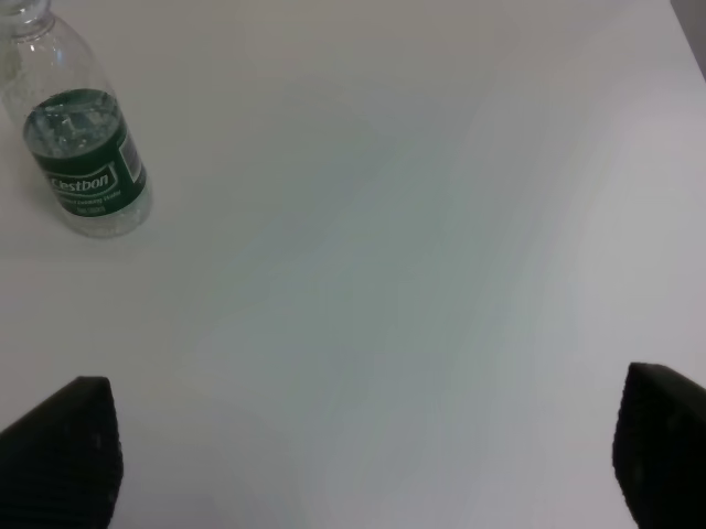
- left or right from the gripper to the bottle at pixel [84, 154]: Left.
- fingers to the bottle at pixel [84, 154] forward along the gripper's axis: 0.260 metres.
